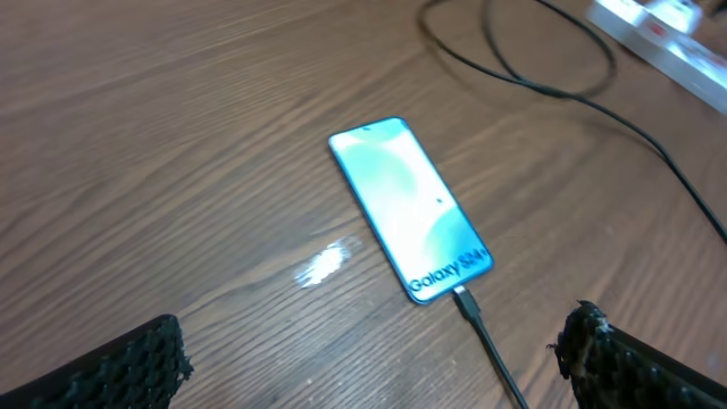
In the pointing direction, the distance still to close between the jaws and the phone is 19.5 cm.
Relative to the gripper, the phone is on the right.
